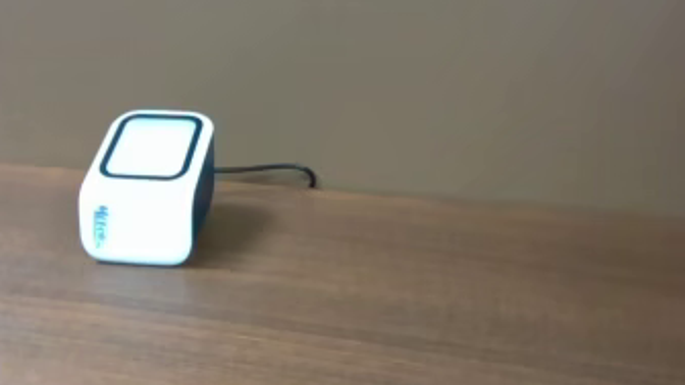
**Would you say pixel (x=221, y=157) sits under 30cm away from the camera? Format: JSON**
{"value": false}

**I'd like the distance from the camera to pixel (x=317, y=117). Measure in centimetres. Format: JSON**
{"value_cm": 62.0}

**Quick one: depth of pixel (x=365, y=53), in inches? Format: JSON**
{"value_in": 23.2}

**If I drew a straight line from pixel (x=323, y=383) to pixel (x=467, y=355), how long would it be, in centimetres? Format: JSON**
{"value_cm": 9.6}

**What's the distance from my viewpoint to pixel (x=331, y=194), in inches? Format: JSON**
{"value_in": 25.0}

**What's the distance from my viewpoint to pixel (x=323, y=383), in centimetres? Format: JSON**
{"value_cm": 38.9}

